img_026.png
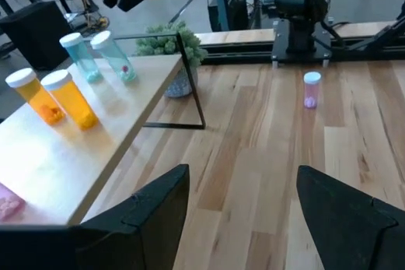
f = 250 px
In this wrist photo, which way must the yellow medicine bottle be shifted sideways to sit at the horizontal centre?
Right.
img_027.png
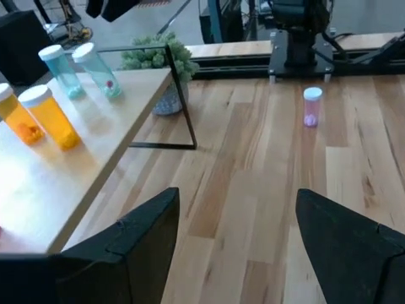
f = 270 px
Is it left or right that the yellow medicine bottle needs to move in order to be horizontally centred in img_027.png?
Right.
